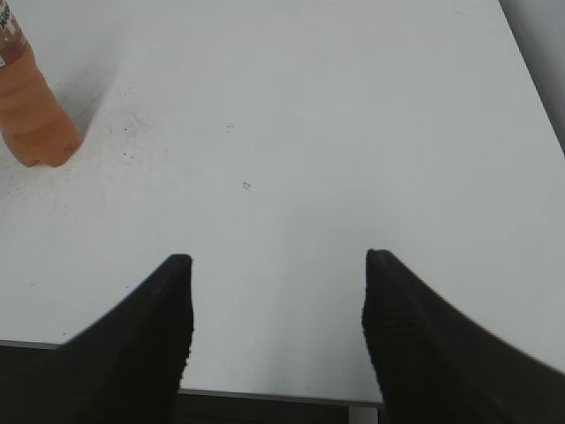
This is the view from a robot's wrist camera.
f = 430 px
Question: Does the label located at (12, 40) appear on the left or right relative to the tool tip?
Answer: left

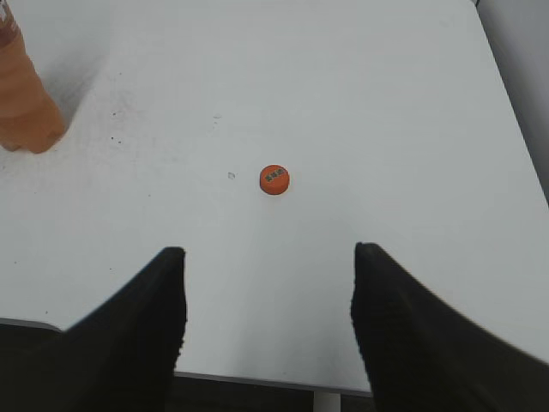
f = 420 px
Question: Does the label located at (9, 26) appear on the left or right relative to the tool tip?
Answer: left

